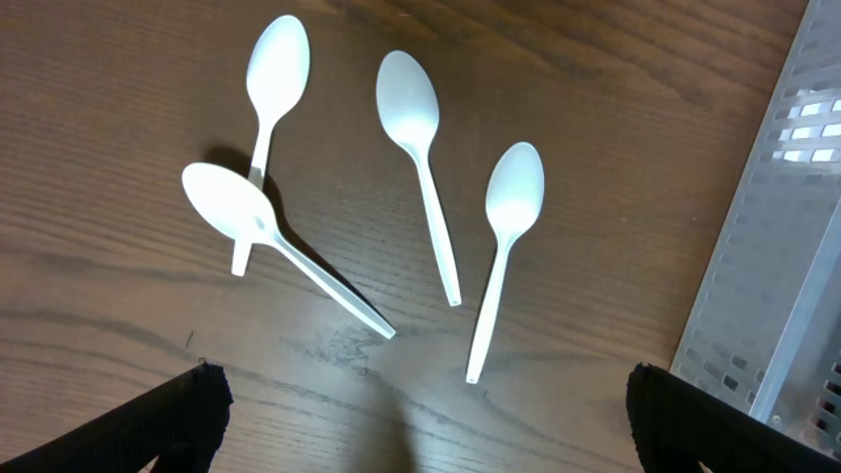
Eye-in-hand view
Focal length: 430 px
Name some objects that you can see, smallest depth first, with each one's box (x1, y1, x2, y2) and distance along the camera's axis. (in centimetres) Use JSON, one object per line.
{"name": "white plastic basket", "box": [671, 0, 841, 459], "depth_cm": 23.0}
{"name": "white plastic spoon", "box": [183, 163, 396, 339], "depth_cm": 26.2}
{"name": "white plastic spoon", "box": [231, 16, 310, 276], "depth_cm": 26.2}
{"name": "white plastic spoon", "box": [376, 51, 461, 306], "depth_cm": 26.6}
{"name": "white plastic spoon", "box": [466, 142, 544, 384], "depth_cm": 27.7}

